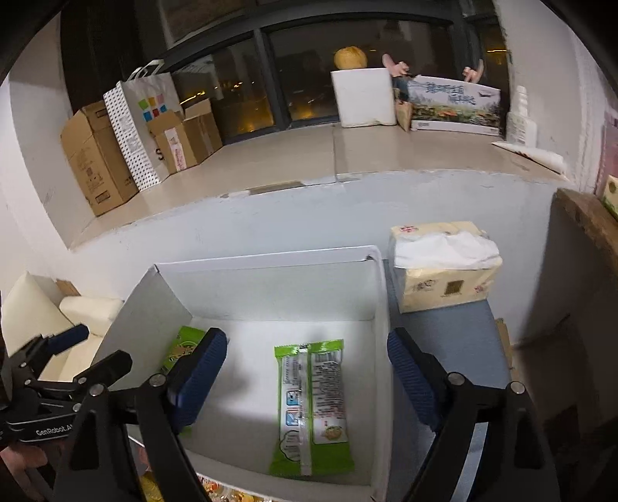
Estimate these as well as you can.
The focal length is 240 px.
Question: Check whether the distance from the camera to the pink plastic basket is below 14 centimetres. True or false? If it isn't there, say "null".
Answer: null

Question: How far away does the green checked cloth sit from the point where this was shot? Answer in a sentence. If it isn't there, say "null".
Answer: null

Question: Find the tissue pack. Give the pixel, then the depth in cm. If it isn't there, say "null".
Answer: (444, 267), 23 centimetres

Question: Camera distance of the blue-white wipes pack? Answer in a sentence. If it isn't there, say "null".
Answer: null

